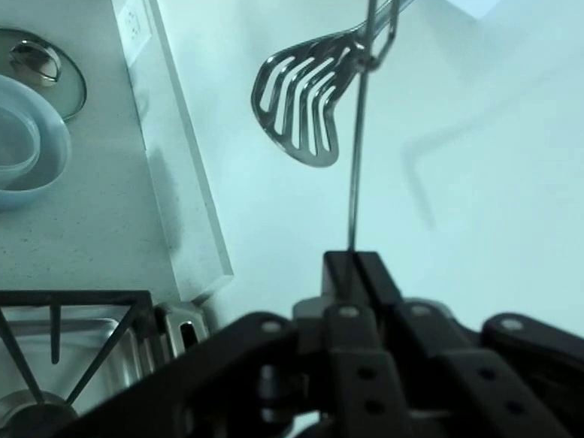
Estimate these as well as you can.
Work out how far the spot at pixel [146, 292] is from the spot at pixel [453, 55]. In mm, please. No need to be exact. Number only.

439

Work out how far the spot at pixel [114, 225] is from the spot at pixel [493, 123]. In mm, please. No need to be exact. Number only.

507

Work out how far the spot at pixel [406, 61] is from the spot at pixel [174, 344]. In mm, please. No need to be exact. Number only.

416

Is the spot at pixel [127, 255] or the spot at pixel [406, 61] the nearer one?

spot at pixel [406, 61]

what is distance of the spot at pixel [453, 55] to the camera
In mm, please. No need to be exact. Number only.

516

The spot at pixel [493, 123] nearer to the lens than the spot at pixel [146, 292]? Return a boolean.

true

Distance of the spot at pixel [174, 344] from the lens? In mm, please. No need to be exact. Number only.

667

